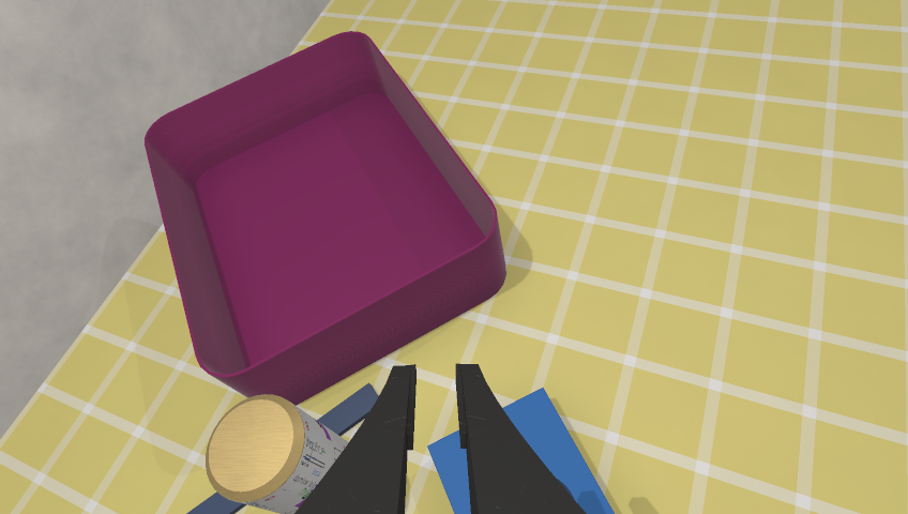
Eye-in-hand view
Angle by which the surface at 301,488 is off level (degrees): 90
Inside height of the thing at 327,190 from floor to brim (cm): 7.7
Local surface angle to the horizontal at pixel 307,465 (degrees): 90
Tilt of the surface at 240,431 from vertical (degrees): 90
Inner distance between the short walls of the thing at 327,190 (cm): 29.7
